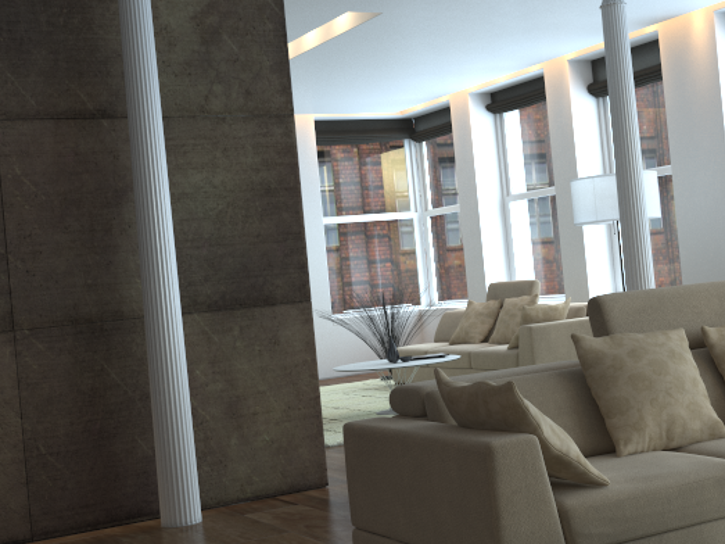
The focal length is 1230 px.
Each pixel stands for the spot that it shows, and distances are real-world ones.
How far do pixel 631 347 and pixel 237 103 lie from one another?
2887 mm

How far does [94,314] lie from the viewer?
614 cm

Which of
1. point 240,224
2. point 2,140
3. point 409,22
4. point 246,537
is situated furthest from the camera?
point 409,22

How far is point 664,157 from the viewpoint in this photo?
36.3ft

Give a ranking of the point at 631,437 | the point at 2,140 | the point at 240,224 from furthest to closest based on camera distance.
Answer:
the point at 240,224 > the point at 2,140 > the point at 631,437

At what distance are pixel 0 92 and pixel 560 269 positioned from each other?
25.1 ft

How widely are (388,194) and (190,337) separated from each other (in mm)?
8796

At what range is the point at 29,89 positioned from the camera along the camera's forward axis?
6.05 meters

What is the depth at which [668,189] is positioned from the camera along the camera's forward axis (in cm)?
1099

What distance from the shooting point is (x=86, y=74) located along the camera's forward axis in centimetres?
617

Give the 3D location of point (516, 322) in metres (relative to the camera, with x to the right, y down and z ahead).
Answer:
(1.38, 0.45, 10.94)

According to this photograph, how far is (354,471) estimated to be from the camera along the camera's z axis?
4342mm

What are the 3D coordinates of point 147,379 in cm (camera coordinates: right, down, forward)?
(-107, 53, 624)

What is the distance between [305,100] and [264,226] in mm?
6485

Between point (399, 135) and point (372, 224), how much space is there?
1.13 m

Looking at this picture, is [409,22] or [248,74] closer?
[248,74]

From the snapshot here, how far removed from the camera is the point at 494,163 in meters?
13.4

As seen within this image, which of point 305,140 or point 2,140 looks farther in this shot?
point 305,140

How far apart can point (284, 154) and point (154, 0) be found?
1029 mm

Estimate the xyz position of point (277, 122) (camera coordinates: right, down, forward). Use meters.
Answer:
(-0.45, -0.80, 6.61)

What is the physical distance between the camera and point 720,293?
4.89 m

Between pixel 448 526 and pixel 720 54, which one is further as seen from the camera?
pixel 720 54

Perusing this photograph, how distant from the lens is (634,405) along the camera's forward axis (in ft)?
14.0
